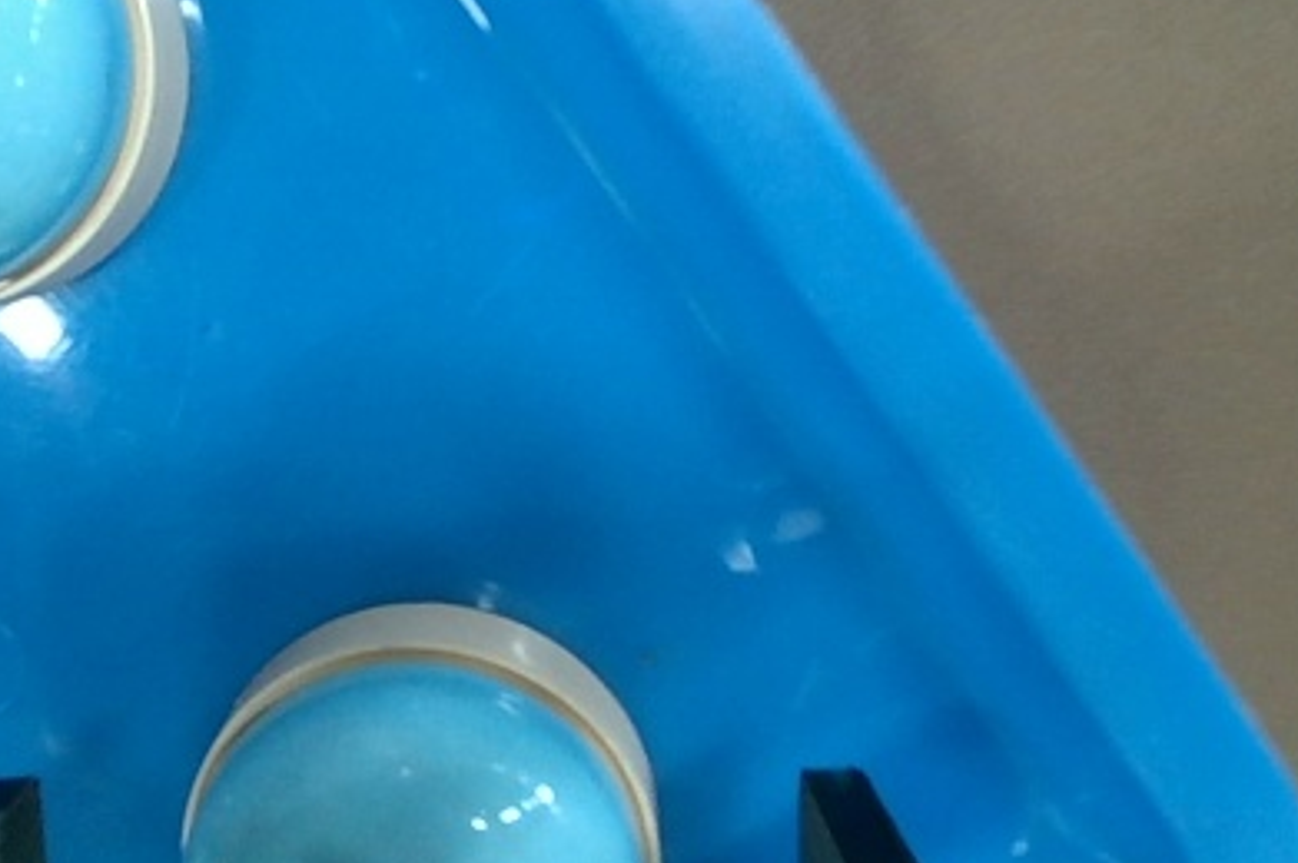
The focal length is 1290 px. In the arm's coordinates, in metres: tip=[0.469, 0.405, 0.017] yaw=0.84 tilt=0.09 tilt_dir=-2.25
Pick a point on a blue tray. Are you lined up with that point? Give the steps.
Blue tray: pixel (522, 300)
Where the gripper would land: (421, 798)
Error right in the picture ≈ 0.012 m
Error up in the picture ≈ 0.062 m
Picture right, in the arm's axes = (cos(yaw), sin(yaw)) = (cos(0.84), sin(0.84)) = (0.667, 0.745)
Picture up, in the arm's axes = (-sin(yaw), cos(yaw)) = (-0.745, 0.667)
Move = error right × picture right + error up × picture up = 0.012 × (0.667, 0.745) + 0.062 × (-0.745, 0.667) = (-0.038, 0.050) m
New position = tip + move = (0.469, 0.405) + (-0.038, 0.050) = (0.431, 0.455) m
Distance to move = √((-0.038)² + 0.050²) = 0.063 m
Lined up (within 0.02 m)? 0.063 ≥ 0.02, so no
